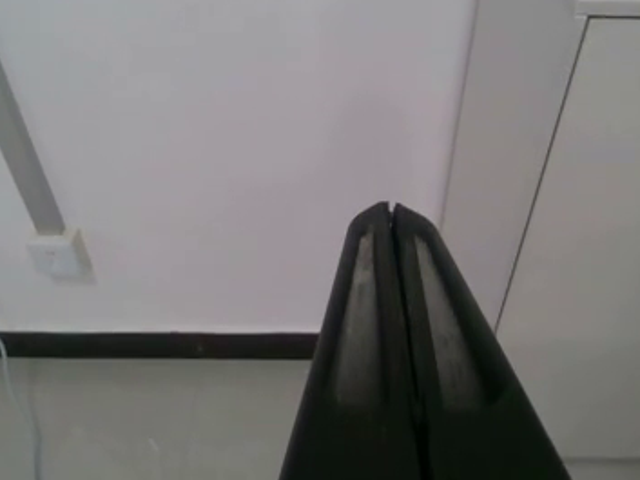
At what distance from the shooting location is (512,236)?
1.993 feet

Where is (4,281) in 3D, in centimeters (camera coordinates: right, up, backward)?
(-57.2, -7.7, -109.2)

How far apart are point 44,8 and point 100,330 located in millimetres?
643

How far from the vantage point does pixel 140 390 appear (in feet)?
3.852

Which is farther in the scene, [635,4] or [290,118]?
[290,118]

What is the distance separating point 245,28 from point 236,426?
0.726 metres

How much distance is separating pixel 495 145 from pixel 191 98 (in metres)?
0.424

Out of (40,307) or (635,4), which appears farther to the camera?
(40,307)

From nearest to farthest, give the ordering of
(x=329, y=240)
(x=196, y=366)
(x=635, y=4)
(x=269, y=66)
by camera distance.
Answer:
1. (x=635, y=4)
2. (x=269, y=66)
3. (x=329, y=240)
4. (x=196, y=366)

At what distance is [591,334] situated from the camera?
69.3 centimetres

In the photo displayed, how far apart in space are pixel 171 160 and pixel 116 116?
0.321 ft

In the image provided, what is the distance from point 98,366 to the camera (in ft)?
3.961

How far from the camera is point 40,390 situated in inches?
46.35

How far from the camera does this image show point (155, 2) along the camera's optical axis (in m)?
0.747

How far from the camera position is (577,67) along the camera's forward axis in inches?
17.85

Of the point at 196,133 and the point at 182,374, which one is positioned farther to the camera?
the point at 182,374

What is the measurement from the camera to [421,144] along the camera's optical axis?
876 millimetres

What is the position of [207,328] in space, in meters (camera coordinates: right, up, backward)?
(-0.221, -0.177, -1.176)

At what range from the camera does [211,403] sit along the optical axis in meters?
1.155

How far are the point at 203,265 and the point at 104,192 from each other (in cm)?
21.0

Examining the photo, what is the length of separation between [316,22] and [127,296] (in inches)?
24.84

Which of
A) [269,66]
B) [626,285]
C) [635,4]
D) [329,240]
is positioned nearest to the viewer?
[635,4]

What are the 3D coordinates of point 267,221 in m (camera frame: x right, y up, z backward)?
(-0.086, 0.029, -0.983)
